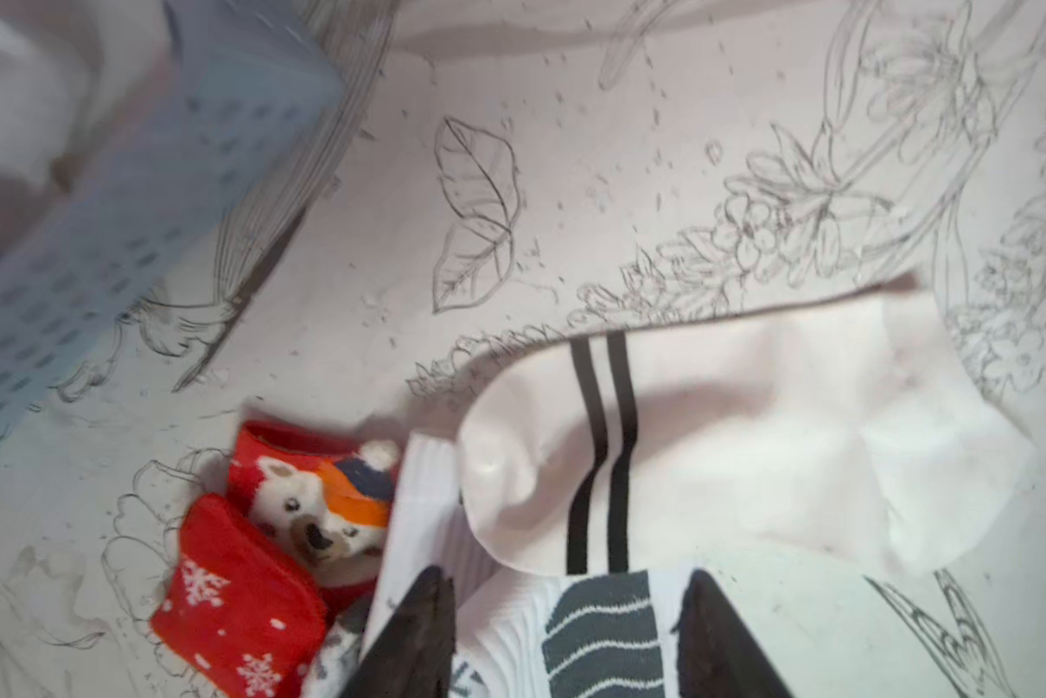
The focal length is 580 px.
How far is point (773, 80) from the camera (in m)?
0.19
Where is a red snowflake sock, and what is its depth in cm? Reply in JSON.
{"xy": [239, 617], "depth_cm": 21.9}
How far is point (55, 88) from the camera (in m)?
0.20
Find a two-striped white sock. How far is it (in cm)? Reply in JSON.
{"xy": [753, 447], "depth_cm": 20.7}
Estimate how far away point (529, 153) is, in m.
0.20
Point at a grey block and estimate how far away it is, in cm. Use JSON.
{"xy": [602, 662], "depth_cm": 20.0}
